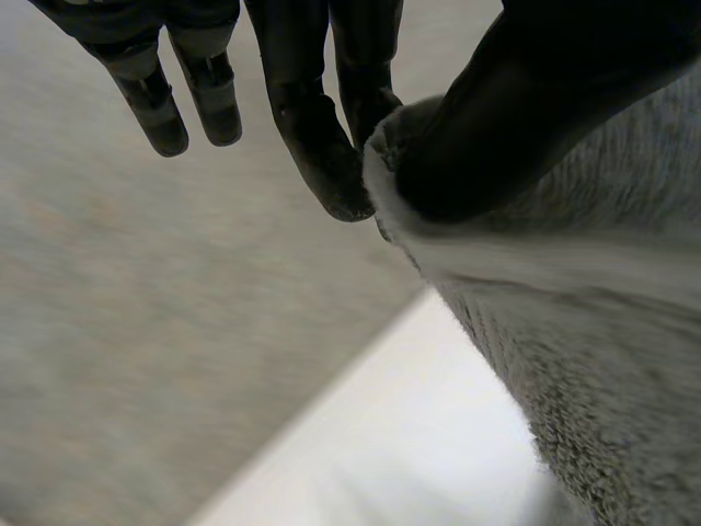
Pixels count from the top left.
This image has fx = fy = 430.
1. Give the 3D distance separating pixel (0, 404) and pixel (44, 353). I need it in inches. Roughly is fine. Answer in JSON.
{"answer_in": 3}
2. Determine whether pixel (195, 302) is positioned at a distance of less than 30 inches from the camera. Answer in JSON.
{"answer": true}
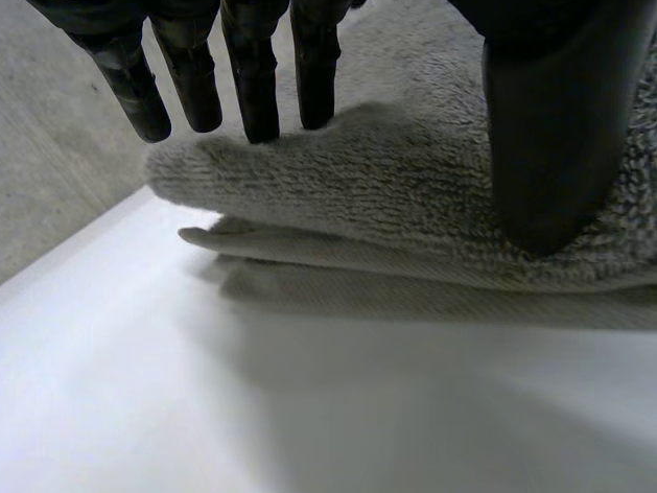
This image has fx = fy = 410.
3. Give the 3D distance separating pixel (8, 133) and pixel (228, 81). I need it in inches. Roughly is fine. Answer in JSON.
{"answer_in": 13}
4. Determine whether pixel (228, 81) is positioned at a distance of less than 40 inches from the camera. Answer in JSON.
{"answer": true}
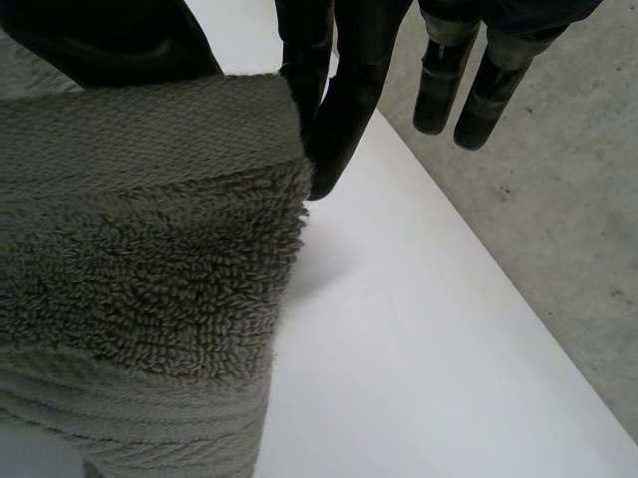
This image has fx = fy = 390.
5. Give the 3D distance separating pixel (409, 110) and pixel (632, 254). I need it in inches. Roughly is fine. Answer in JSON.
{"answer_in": 15}
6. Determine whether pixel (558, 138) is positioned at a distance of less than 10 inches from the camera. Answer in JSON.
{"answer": false}
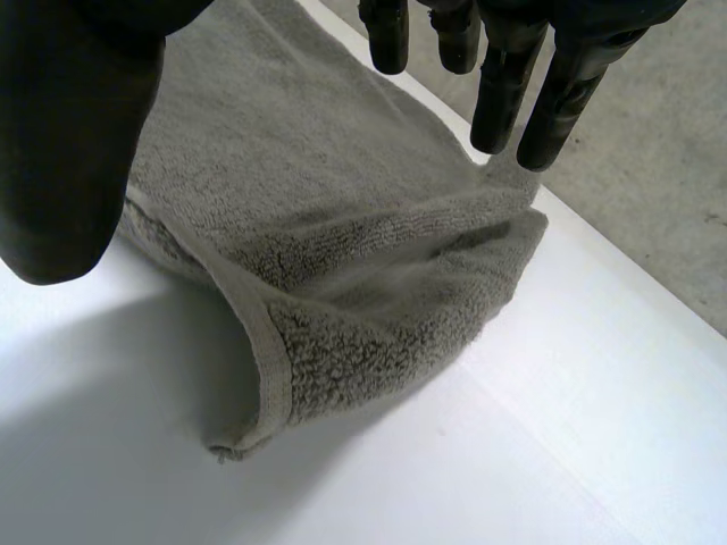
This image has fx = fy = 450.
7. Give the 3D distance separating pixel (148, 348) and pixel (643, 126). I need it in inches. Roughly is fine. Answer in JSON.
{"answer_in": 26}
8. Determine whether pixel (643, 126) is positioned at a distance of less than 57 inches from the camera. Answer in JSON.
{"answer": true}
